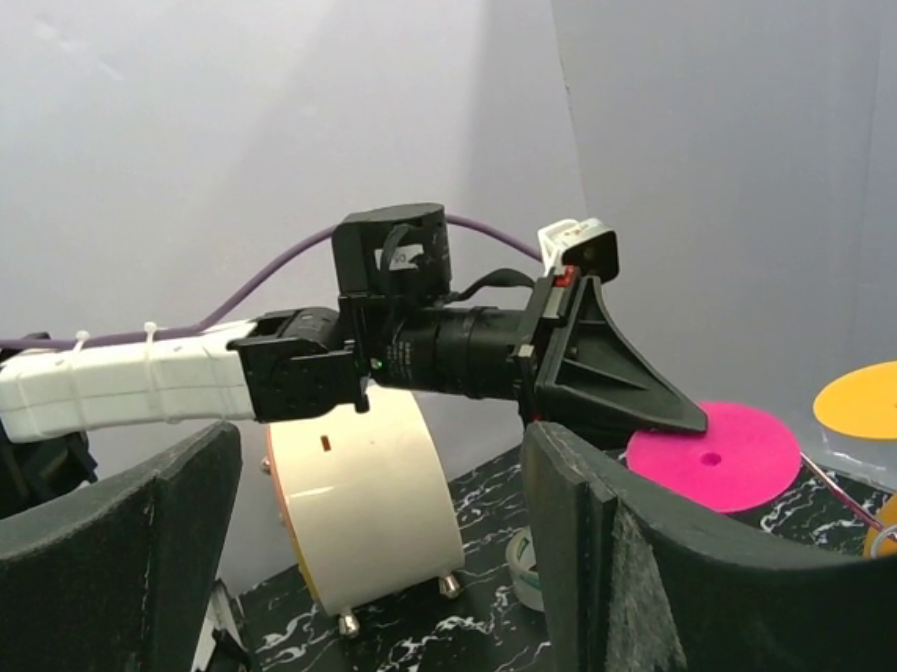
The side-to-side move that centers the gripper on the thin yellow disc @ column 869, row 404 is 246 mm right.
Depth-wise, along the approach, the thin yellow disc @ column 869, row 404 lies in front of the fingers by 99 mm.
